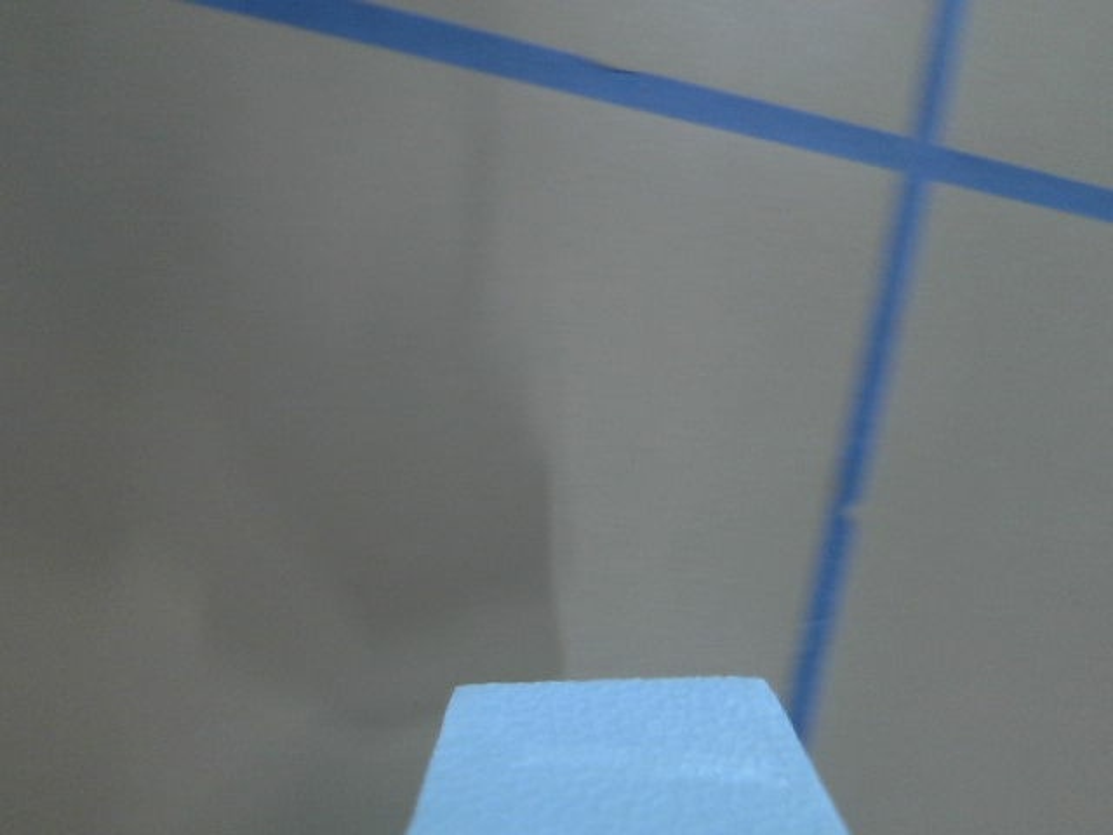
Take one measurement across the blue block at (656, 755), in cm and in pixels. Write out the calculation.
Actual size: about 6.1 cm
Edge pixels: (433, 755), (806, 755)
Size in pixels = 806 - 433 = 373 px
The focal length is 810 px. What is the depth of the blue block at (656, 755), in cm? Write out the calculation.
Depth = focal length * actual size / size in pixels = 810 * 6.1 / 373 = 13.2 cm
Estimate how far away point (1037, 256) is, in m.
0.243
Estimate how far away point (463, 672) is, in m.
0.218
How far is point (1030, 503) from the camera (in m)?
0.250
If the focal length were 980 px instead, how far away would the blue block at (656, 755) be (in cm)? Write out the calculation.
Depth = focal length * actual size / size in pixels = 980 * 6.1 / 373 = 16.0 cm
